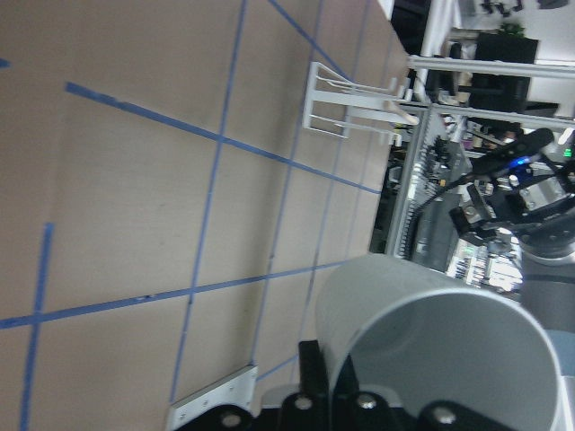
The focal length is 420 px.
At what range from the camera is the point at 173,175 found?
0.559 metres

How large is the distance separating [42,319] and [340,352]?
0.416 metres

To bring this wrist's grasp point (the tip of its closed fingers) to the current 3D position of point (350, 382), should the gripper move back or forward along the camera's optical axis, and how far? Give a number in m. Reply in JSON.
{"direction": "back", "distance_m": 0.033}

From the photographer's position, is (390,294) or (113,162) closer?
(390,294)

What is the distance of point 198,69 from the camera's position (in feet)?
1.821

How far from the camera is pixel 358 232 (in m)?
1.352

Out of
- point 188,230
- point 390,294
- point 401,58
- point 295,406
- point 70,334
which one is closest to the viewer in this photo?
point 295,406

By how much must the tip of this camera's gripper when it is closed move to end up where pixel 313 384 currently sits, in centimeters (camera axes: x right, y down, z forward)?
(-0.6, -0.7, -3.5)

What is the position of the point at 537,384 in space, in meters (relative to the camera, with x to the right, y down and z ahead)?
(0.097, 0.066, 0.162)

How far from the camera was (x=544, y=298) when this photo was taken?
47.6 centimetres

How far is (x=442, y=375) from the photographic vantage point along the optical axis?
0.658 ft

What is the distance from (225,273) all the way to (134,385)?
0.741ft

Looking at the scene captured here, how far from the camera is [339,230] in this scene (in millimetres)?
1191

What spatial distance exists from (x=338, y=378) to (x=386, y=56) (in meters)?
1.232

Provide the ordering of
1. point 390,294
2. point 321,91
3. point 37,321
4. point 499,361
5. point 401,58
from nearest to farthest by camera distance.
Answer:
point 390,294 → point 499,361 → point 37,321 → point 321,91 → point 401,58

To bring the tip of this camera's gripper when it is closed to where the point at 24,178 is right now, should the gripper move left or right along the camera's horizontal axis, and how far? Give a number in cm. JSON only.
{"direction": "left", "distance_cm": 26.0}

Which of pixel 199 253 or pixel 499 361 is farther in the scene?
pixel 199 253

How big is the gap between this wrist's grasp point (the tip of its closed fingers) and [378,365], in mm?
72

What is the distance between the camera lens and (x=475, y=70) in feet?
4.524

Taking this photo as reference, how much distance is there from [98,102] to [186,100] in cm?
13.4

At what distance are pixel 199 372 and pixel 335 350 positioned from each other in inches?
25.68

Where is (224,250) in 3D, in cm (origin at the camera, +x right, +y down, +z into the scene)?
(-11.2, 5.7, 70.7)

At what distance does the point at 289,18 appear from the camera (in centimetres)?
72.1

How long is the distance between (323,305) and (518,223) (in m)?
0.279

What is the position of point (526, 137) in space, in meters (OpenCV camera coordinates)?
(0.248, -0.083, 0.435)

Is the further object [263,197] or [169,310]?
[263,197]

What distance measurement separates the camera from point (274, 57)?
706mm
